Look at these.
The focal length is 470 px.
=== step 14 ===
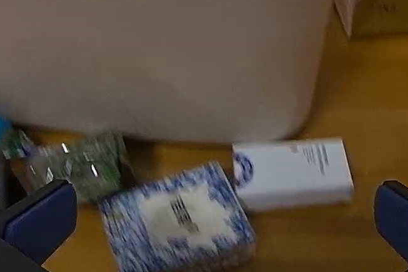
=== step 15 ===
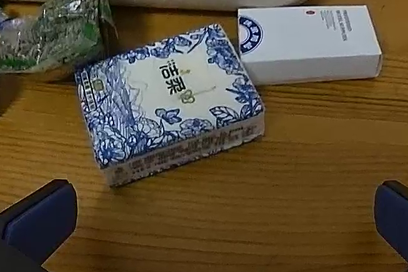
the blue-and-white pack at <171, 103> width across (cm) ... 6.3
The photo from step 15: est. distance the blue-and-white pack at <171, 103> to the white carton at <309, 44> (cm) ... 6.4
